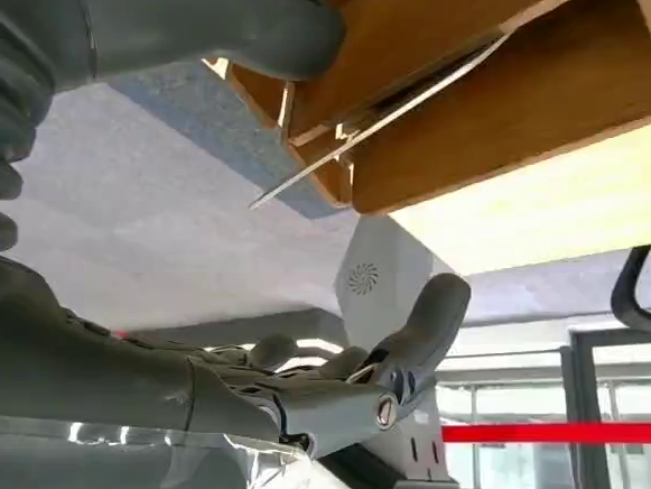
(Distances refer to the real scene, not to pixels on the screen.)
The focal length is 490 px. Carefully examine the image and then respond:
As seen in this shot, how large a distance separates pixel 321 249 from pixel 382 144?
2226mm

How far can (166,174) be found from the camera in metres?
1.900

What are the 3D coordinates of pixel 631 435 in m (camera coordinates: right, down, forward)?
(0.787, 0.492, 1.210)

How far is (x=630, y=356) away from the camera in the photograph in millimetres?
3168

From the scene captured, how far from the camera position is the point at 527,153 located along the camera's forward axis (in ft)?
0.409

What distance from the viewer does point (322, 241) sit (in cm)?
229.9

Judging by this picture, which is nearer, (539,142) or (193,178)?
(539,142)

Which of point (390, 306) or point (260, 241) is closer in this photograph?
point (390, 306)

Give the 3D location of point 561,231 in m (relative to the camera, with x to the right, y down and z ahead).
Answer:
(0.231, -0.013, 0.464)

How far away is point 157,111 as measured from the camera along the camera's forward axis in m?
1.557

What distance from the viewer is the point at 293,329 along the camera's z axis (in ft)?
11.156

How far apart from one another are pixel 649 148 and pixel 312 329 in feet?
10.103

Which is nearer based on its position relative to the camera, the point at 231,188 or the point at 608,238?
the point at 608,238

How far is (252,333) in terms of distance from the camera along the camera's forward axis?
357.0cm

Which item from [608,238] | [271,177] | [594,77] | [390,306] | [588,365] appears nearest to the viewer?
[594,77]

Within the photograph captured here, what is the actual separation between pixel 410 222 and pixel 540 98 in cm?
34.1

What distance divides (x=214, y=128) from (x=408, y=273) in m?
0.804

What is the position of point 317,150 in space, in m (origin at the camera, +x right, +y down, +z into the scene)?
(-0.002, -0.031, 0.161)

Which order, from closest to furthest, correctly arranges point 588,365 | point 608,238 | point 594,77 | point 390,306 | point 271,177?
1. point 594,77
2. point 608,238
3. point 390,306
4. point 271,177
5. point 588,365

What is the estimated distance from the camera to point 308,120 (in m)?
0.151

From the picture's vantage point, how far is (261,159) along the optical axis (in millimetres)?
1741

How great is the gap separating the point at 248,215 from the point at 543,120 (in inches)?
80.79

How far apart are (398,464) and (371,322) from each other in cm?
34.6
